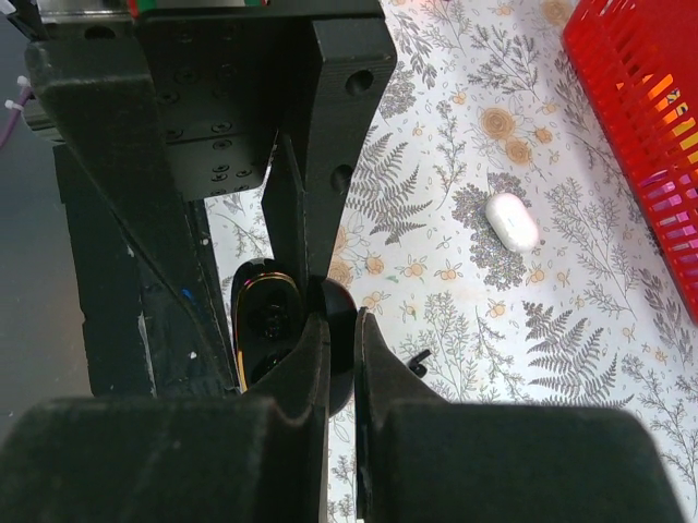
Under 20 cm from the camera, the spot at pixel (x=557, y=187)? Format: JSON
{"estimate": false}
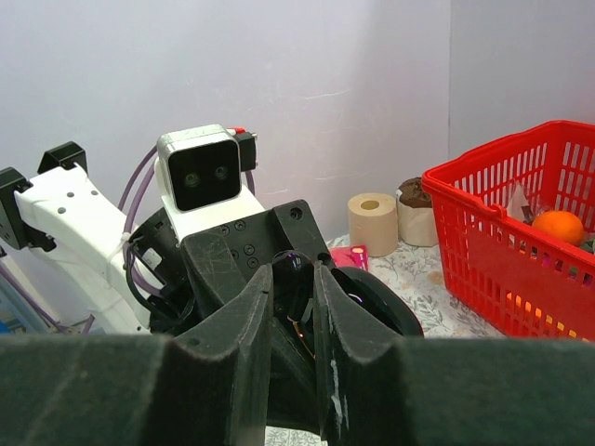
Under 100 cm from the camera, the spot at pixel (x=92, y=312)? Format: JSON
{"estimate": true}
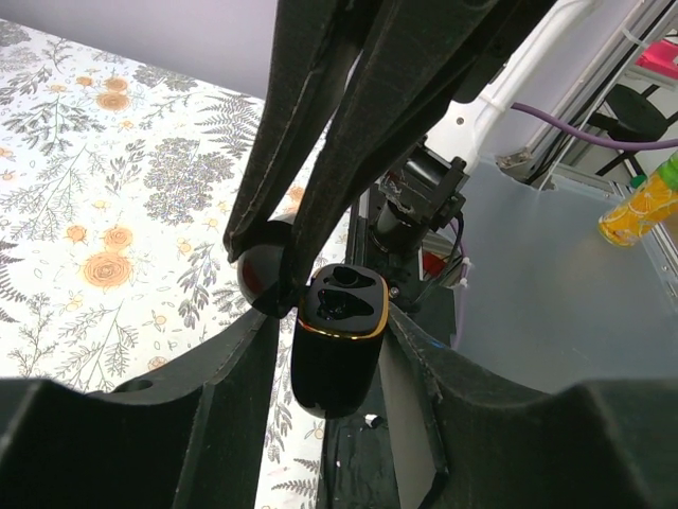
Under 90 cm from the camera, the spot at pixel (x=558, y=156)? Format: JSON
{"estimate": true}
